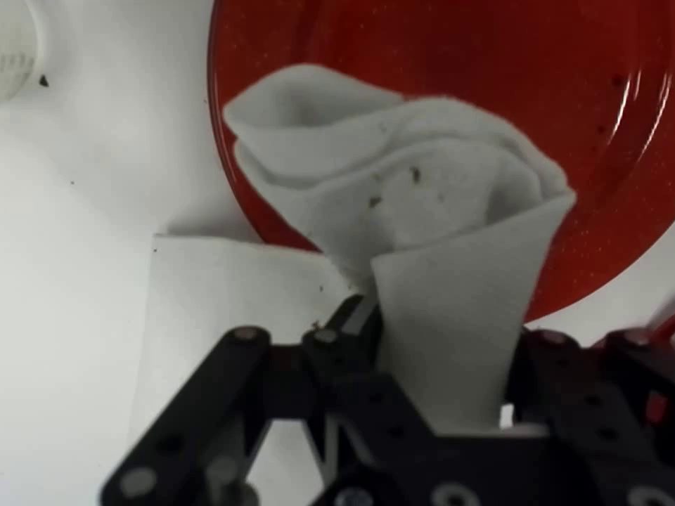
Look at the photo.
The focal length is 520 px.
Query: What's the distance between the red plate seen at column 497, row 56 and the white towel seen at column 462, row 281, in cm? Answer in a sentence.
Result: The straight-line distance between the red plate seen at column 497, row 56 and the white towel seen at column 462, row 281 is 16.8cm.
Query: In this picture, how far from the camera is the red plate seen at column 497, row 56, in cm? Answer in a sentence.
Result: Seen from the camera, the red plate seen at column 497, row 56 lies at a depth of 25.1cm.
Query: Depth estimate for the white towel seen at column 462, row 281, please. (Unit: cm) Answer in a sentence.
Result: The estimated depth of the white towel seen at column 462, row 281 from the camera is 12.5cm.
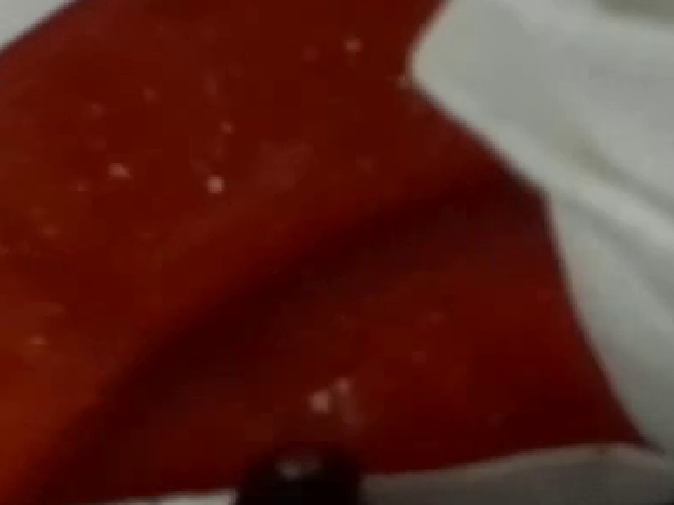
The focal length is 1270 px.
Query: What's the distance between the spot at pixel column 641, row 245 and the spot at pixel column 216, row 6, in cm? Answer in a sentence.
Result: The straight-line distance between the spot at pixel column 641, row 245 and the spot at pixel column 216, row 6 is 5.3cm.
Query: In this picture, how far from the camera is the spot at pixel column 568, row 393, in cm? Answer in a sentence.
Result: Seen from the camera, the spot at pixel column 568, row 393 lies at a depth of 15.2cm.
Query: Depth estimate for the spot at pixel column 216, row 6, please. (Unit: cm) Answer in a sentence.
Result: The estimated depth of the spot at pixel column 216, row 6 from the camera is 14.3cm.
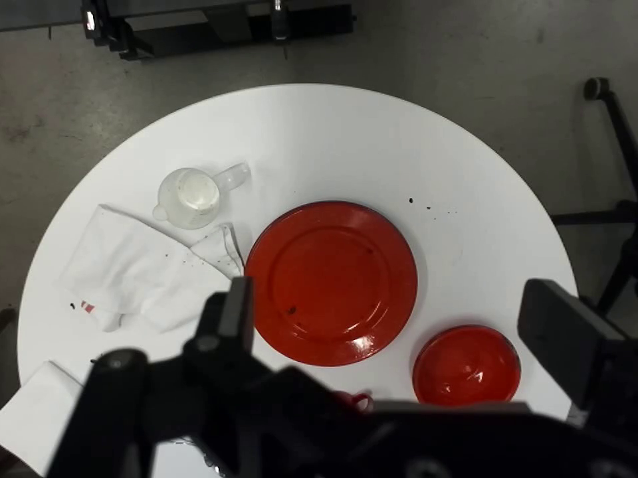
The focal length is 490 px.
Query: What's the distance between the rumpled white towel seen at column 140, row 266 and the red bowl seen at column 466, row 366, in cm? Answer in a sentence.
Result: The straight-line distance between the rumpled white towel seen at column 140, row 266 and the red bowl seen at column 466, row 366 is 53.1cm.
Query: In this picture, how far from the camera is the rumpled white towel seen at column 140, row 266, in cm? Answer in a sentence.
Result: Seen from the camera, the rumpled white towel seen at column 140, row 266 lies at a depth of 73.7cm.
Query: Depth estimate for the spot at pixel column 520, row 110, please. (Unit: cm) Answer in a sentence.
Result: The estimated depth of the spot at pixel column 520, row 110 from the camera is 146.6cm.
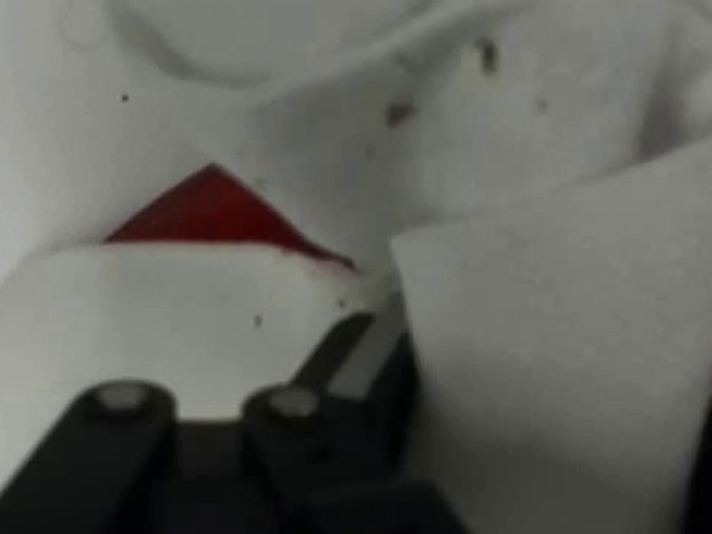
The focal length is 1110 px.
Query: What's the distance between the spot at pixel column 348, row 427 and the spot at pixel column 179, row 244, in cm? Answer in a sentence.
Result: The straight-line distance between the spot at pixel column 348, row 427 and the spot at pixel column 179, row 244 is 9.0cm.
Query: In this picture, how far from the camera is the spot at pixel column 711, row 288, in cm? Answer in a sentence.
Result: Seen from the camera, the spot at pixel column 711, row 288 lies at a depth of 12.6cm.
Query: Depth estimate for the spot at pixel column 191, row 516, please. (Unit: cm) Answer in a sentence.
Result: The estimated depth of the spot at pixel column 191, row 516 from the camera is 11.8cm.
